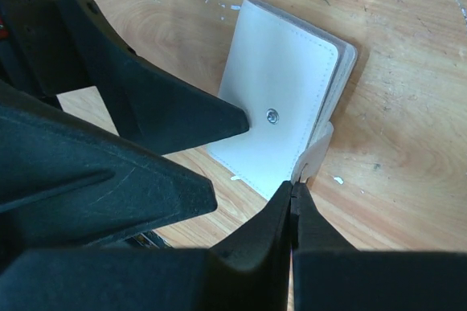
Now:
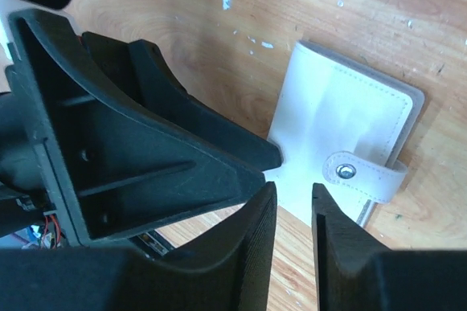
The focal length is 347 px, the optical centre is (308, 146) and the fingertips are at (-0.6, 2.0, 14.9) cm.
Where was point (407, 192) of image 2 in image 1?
[383, 137]
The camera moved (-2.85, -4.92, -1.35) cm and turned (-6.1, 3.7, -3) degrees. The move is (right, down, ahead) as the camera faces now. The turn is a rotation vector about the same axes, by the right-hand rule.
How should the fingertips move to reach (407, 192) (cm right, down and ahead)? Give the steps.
Same point in image 1: (383, 137)
Lens distortion: small
Corrected for the turn = (383, 137) rotated by (6.1, -3.7, 3) degrees = (362, 103)
Disparity in y = 103 - 192 = -89 px
Pixels from centre = 103 - 146 = -43 px
Depth = (focal length * move down - pixels from centre * move ahead) / disparity = (347 * (-4.92) - (-43) * (-1.35)) / (-89) = (-1707.24 - 58.05) / (-89) = -1765.29 / (-89) = 19.8 cm
Right of the camera = (x - centre x) * depth / focal length = (407 - 308) * 19.8 / 347 = 5.6 cm
Down from the camera = (y - centre y) * depth / focal length = (192 - 146) * 19.8 / 347 = 2.6 cm
Offset = (right, down, depth) - fingertips = (5.6, 2.6, 19.8) - (-0.6, 2.0, 14.9) = (6.2, 0.6, 4.9) cm
Between the fingers? no
